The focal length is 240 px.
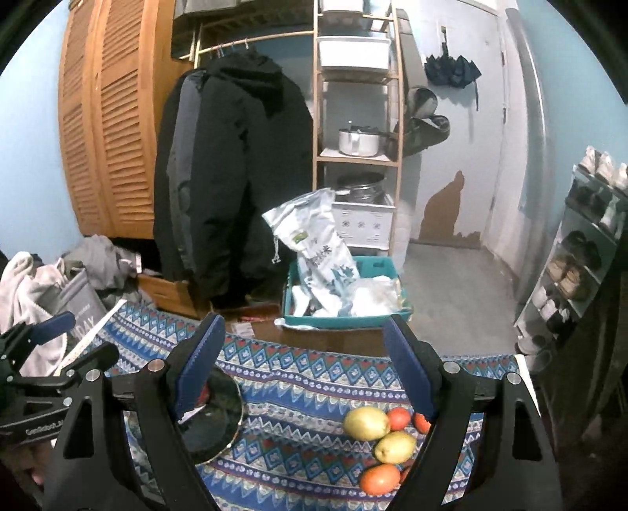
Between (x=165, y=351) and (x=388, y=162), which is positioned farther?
(x=388, y=162)

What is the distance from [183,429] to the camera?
0.33 m

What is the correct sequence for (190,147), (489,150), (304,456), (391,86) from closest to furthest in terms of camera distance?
(304,456)
(190,147)
(391,86)
(489,150)

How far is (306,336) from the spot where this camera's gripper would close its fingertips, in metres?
0.55

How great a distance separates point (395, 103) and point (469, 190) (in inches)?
38.67

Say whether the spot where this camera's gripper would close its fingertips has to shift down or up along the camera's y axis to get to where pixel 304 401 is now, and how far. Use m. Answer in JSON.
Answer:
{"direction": "down", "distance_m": 0.232}

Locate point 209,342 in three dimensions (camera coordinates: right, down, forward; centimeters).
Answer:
(-3.8, 3.6, 8.9)

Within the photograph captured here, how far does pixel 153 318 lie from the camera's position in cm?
55.4

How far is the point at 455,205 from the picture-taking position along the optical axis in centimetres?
146.4

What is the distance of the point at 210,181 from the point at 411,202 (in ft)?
2.97

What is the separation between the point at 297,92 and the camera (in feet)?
2.68

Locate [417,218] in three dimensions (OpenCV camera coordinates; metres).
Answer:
(0.806, -0.253, 1.578)

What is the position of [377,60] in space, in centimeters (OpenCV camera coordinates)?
(22.1, -57.5, 52.4)

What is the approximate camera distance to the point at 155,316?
1.830ft

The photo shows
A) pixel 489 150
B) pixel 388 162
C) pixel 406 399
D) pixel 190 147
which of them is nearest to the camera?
pixel 406 399

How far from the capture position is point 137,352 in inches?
18.45

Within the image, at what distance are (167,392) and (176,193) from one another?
68.6 centimetres

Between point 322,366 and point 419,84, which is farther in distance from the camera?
point 419,84

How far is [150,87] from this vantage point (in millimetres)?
519

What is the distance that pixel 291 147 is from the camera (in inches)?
29.45

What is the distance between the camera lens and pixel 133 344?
485mm

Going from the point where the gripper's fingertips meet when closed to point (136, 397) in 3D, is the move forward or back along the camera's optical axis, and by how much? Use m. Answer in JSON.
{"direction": "back", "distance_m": 0.076}

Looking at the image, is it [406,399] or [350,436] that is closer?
[350,436]

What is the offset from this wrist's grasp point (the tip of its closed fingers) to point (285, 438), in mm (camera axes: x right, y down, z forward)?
(-31, 269, 187)

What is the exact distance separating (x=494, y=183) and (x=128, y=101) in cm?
213.8

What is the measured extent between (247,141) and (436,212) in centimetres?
142.9

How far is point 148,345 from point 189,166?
0.49 meters
